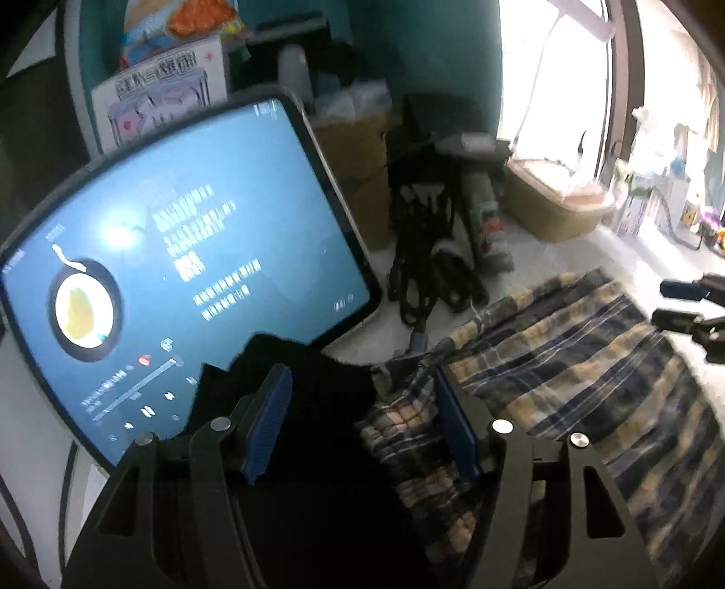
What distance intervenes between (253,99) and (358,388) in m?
0.180

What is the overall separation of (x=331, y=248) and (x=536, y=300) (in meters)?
0.125

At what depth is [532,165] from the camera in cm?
25.4

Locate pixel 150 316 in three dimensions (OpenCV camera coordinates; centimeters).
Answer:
(-11.0, 0.9, 11.7)

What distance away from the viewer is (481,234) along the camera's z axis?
0.693ft

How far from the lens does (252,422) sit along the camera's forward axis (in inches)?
2.90

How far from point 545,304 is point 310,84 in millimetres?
230

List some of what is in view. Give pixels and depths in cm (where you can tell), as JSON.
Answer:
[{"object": "pants", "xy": [580, 376]}, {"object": "lit tablet", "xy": [172, 263], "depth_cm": 12.3}]

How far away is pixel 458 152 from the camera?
203mm

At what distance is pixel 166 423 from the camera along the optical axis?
0.401 ft

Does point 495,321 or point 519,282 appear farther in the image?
point 519,282

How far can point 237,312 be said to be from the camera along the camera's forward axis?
0.144m

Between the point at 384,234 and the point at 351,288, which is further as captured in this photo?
the point at 384,234

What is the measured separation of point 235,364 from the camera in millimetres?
128

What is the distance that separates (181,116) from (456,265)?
224 mm

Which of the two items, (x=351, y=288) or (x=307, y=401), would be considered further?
(x=351, y=288)

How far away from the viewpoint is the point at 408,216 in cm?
25.3

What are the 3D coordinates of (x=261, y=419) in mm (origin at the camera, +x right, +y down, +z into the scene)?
(-30, 38, 78)
